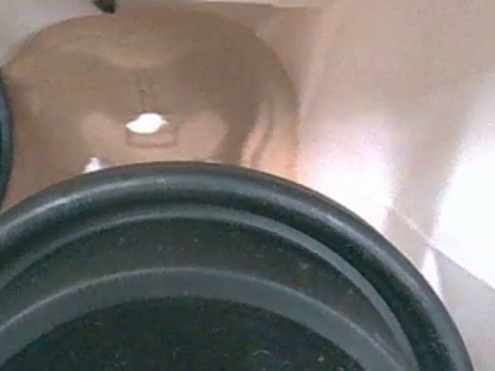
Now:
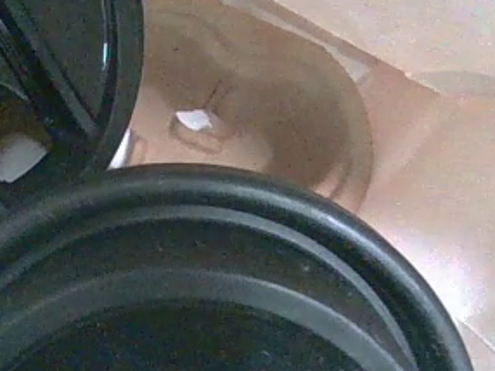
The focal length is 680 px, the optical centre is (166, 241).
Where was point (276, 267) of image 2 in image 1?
on the gripper
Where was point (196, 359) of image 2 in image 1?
moved
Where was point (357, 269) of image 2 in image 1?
on the gripper
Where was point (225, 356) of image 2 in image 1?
moved
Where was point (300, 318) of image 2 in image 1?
moved
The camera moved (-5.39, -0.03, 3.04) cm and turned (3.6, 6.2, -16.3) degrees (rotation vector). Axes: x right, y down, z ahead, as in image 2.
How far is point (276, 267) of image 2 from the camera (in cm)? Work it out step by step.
Match in image 1: it moves with the camera, so can't triangulate
Depth by eye: about 8.4 cm
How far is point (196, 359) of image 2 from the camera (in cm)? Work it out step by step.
Match in image 1: it moved, so can't triangulate
Depth by eye: about 8.2 cm
